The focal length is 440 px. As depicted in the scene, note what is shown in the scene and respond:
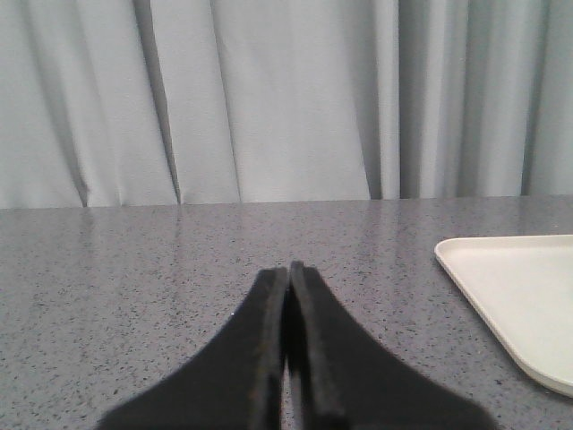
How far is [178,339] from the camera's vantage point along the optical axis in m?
0.31

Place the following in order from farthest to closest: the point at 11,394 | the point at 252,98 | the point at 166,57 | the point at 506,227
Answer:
the point at 252,98 → the point at 166,57 → the point at 506,227 → the point at 11,394

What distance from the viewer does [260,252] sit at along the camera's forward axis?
462 mm

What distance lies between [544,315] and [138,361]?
28.7 centimetres

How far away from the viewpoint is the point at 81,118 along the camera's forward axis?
62.4cm

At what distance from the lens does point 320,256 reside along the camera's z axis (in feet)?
1.46

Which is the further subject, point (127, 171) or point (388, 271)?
point (127, 171)

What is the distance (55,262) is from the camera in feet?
1.50

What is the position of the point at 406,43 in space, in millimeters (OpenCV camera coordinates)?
(167, -212, 617)

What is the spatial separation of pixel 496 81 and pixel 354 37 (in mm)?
205

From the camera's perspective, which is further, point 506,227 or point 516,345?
point 506,227

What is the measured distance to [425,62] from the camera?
614mm

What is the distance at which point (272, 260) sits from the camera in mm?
440

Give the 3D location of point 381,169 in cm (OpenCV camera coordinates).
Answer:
(13.9, -3.7, 64.6)

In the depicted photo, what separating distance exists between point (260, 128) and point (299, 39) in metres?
0.13

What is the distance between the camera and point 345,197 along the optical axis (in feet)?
2.12

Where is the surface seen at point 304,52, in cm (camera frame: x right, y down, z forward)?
(2.4, -19.1, 59.0)

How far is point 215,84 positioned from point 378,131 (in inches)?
9.40

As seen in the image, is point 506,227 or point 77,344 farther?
point 506,227

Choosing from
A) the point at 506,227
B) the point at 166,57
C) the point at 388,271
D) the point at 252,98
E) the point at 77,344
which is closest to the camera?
the point at 77,344

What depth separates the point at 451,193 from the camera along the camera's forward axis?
67.4 centimetres

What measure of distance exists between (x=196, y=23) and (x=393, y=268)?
1.300 ft

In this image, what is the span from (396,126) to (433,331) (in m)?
0.38
